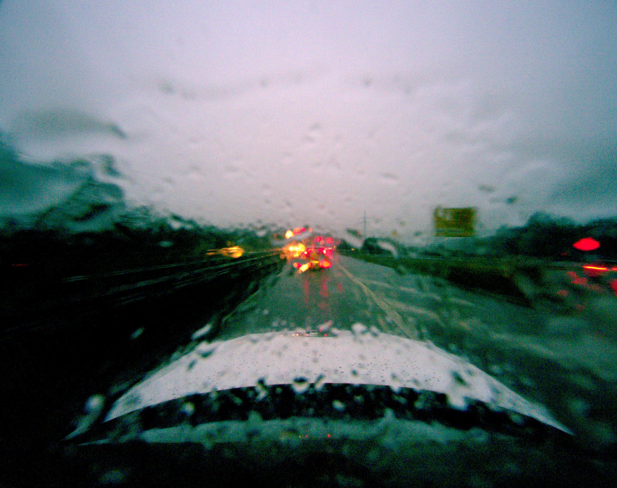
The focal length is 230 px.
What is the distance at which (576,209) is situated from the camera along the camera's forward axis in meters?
6.57

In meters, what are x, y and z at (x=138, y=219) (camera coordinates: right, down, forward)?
(-16.76, -2.21, 22.19)

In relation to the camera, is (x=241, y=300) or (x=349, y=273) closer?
(x=241, y=300)

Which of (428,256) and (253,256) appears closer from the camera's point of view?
(253,256)

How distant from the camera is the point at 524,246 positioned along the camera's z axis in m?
7.23

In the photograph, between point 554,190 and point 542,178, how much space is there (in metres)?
0.46

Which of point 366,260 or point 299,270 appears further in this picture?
point 366,260

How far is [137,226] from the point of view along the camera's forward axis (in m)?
23.2

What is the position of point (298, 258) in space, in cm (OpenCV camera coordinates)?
(-80, 89, 1297)

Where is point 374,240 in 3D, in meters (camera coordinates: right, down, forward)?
(4.73, -0.17, 17.65)

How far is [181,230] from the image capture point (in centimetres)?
3025

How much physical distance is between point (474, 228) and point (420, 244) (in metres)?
3.17

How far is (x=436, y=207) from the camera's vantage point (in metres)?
14.2

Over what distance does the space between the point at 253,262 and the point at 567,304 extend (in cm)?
1148

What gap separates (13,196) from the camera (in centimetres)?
1794

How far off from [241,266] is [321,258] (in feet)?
15.0

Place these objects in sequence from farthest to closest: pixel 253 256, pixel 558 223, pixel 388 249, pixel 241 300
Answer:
pixel 388 249 → pixel 253 256 → pixel 558 223 → pixel 241 300

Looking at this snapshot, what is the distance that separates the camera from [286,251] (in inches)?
984

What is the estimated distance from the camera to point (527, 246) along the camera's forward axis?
7207 millimetres

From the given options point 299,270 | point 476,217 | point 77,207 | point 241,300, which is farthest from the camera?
point 77,207

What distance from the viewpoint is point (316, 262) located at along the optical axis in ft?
42.8

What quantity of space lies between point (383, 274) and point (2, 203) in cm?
3004

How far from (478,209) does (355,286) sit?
34.5ft
